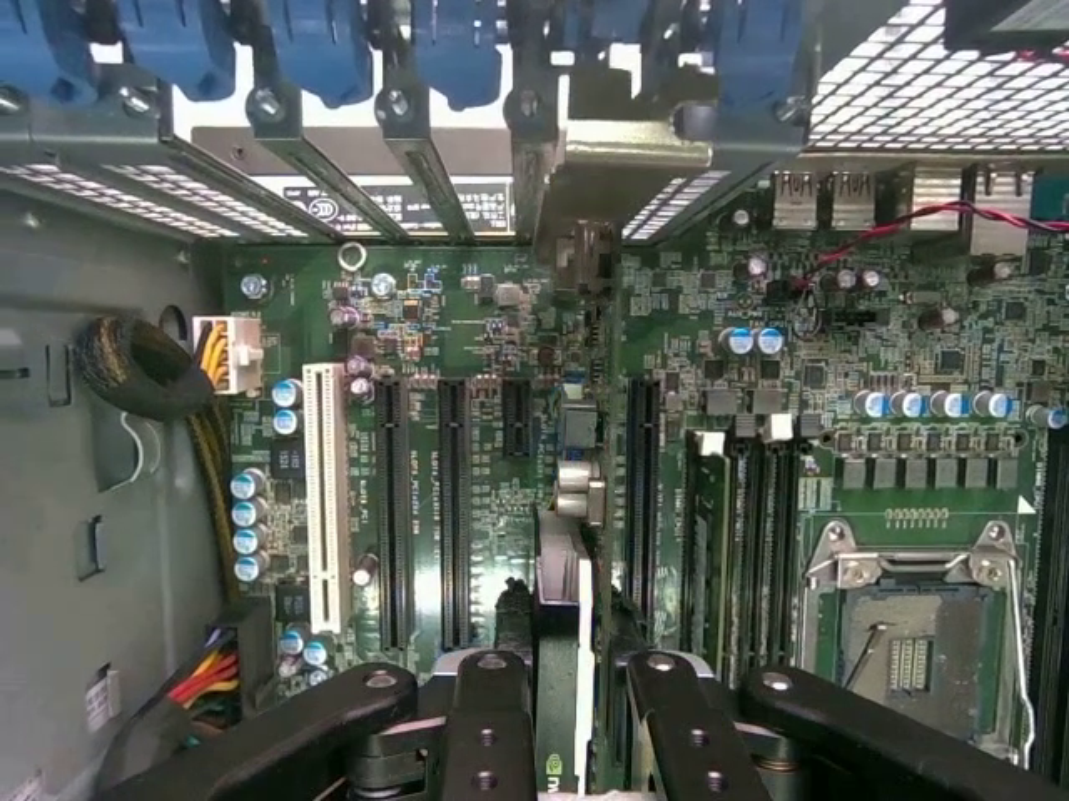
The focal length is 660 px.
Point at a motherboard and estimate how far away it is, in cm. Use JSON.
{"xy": [785, 449], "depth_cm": 21.0}
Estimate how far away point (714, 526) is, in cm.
19.7
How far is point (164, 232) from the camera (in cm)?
17.8
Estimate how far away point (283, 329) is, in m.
0.213
